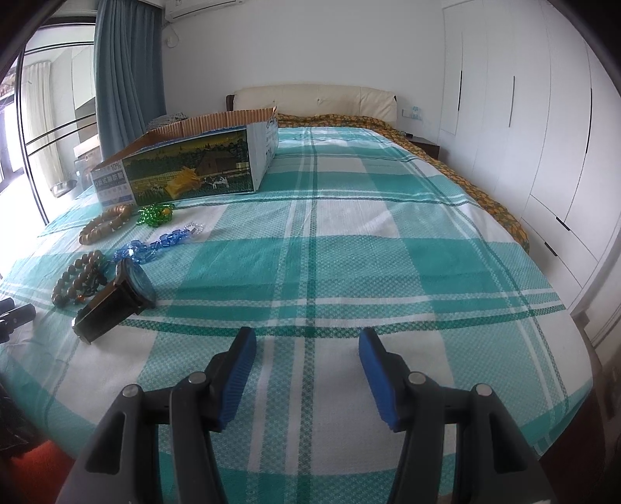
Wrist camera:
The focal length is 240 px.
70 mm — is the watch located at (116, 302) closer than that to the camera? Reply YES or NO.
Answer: NO
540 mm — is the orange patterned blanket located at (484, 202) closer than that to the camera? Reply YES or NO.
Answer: NO
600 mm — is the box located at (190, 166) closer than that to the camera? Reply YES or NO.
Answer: YES
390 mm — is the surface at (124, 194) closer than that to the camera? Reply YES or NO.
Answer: YES
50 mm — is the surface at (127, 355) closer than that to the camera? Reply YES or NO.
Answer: NO
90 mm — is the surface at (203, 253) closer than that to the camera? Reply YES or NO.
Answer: NO
